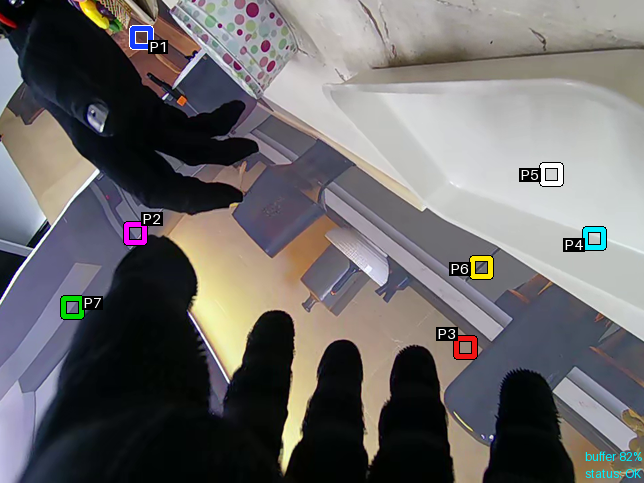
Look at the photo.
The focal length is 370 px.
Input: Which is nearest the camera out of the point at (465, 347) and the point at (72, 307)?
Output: the point at (465, 347)
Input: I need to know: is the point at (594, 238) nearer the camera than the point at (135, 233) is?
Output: yes
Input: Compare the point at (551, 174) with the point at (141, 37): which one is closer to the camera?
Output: the point at (551, 174)
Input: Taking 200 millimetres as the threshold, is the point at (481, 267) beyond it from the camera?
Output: yes
